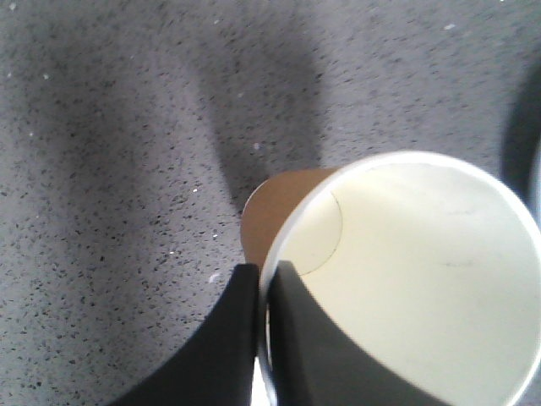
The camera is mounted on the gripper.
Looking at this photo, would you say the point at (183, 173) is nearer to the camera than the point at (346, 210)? Nope
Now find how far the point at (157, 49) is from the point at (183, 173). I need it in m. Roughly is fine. 0.08
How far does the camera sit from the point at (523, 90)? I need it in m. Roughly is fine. 0.29
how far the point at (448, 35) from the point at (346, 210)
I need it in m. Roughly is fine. 0.16
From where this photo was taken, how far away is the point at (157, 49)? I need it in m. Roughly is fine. 0.26
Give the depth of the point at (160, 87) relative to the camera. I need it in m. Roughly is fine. 0.26
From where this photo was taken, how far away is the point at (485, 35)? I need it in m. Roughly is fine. 0.29
